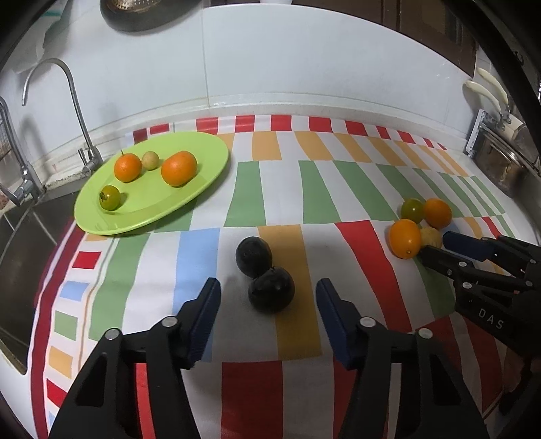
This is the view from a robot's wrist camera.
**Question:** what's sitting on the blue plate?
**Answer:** The plate is actually green, and it has orange and greenish fruit-like items on it.

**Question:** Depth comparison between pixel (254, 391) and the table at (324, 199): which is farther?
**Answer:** table at (324, 199)

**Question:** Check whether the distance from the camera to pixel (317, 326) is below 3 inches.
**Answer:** no

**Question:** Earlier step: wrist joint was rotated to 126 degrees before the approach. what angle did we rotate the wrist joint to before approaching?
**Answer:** The wrist joint was rotated to 126 degrees.

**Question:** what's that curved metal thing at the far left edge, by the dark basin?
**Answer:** It's a metal sink faucet.

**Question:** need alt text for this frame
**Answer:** Robot grippers over a striped tablecloth with fruit

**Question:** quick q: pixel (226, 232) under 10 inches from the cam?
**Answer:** yes

